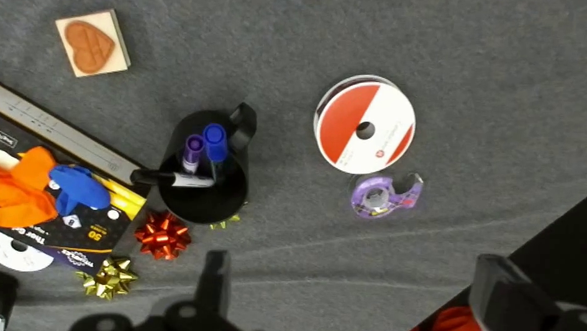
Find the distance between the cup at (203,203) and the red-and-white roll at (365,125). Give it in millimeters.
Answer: 184 mm.
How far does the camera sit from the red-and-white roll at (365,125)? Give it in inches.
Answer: 18.5 in.
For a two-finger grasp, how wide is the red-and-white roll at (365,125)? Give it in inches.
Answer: 3.9 in.
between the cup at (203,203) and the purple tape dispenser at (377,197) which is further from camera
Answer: The purple tape dispenser.
